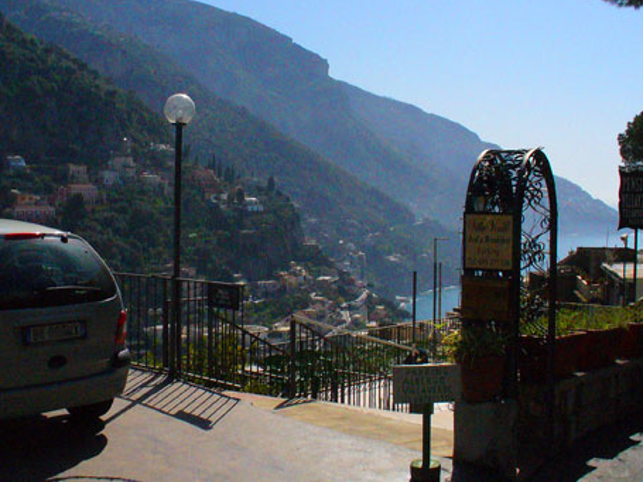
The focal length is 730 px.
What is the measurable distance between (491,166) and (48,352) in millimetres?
3585

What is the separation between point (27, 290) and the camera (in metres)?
5.20

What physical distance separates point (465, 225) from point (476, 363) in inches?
40.6

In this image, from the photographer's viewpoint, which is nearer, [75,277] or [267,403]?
[75,277]

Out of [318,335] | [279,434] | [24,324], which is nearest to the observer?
[24,324]

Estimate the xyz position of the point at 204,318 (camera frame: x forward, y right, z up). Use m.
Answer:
(8.85, -1.42, -0.94)

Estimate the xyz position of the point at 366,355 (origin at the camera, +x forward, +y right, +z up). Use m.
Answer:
(15.18, 0.94, -2.37)

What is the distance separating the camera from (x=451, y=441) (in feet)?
21.1

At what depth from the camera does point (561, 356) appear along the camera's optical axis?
6.36m

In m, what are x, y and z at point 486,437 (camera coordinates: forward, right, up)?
(5.39, 1.21, -1.44)

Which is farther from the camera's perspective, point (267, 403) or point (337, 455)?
point (267, 403)

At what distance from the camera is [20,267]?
5294 mm

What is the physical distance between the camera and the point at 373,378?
14.9 m

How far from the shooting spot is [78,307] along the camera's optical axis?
17.9 feet

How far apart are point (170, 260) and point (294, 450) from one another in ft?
202

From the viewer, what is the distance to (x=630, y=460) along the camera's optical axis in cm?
603

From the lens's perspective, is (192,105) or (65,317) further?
(192,105)

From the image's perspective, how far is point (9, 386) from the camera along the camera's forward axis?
16.4 ft

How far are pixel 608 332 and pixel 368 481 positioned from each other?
134 inches

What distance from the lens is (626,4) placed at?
1267cm

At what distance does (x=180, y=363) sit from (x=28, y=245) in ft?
10.0

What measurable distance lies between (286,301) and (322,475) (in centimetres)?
6741

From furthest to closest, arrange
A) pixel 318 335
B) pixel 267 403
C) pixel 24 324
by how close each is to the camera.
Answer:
pixel 318 335 > pixel 267 403 > pixel 24 324
